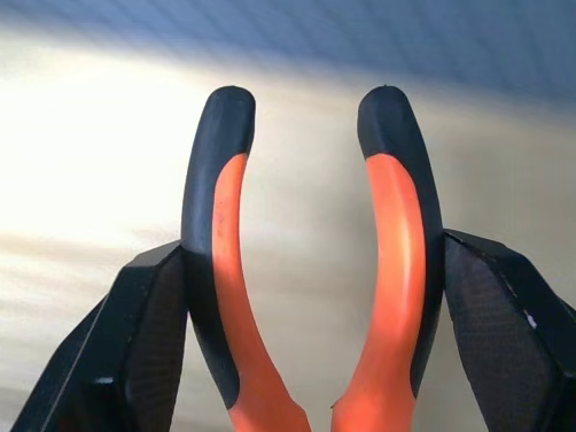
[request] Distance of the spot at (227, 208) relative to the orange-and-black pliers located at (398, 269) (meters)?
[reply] The distance from the orange-and-black pliers located at (398, 269) to the spot at (227, 208) is 0.036 meters.
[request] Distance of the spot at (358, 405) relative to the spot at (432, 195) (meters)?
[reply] The distance from the spot at (432, 195) to the spot at (358, 405) is 0.045 meters.
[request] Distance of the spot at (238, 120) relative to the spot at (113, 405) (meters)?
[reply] The distance from the spot at (113, 405) to the spot at (238, 120) is 0.061 meters.
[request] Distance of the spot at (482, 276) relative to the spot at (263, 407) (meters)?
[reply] The distance from the spot at (263, 407) to the spot at (482, 276) is 0.047 meters.
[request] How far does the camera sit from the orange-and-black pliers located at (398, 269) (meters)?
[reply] The camera sees the orange-and-black pliers located at (398, 269) at a depth of 0.091 meters.
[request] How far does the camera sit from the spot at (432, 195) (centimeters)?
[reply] Measured from the camera, the spot at (432, 195) is 9.7 centimeters away.
